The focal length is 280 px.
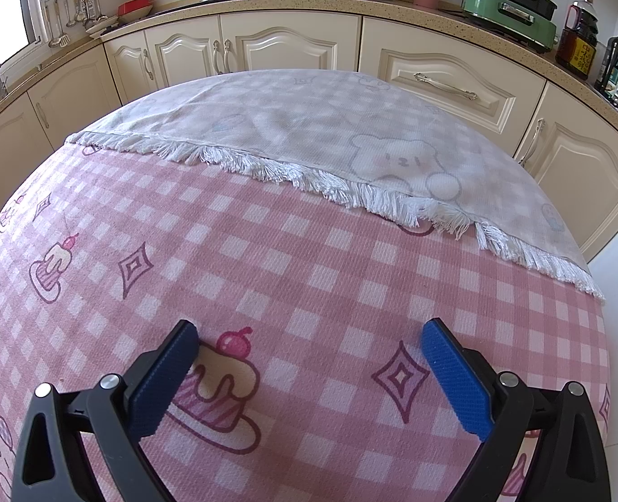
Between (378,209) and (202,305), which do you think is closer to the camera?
(202,305)

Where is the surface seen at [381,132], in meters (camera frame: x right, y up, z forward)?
(0.055, 0.090, 0.194)

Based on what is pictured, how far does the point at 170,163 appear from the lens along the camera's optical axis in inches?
7.03

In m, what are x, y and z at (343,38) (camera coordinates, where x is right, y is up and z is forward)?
(0.076, 0.470, 0.481)

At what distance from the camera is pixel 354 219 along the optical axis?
0.15 m

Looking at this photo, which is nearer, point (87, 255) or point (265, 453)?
point (265, 453)

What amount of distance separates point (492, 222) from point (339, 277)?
0.339 ft

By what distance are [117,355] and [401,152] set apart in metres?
0.21

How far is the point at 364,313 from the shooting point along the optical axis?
0.12 m

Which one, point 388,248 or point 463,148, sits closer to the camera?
point 388,248

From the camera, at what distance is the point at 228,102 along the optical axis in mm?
230

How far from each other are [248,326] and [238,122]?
0.17 meters

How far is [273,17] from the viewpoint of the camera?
1.630 feet

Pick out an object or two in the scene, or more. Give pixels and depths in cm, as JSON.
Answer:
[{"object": "pink checked tablecloth", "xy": [308, 260], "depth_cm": 13.2}]

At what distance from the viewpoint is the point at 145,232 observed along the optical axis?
0.14 metres

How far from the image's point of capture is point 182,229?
14.3 cm

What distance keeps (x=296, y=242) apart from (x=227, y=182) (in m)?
0.06

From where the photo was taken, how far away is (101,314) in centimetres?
11.2
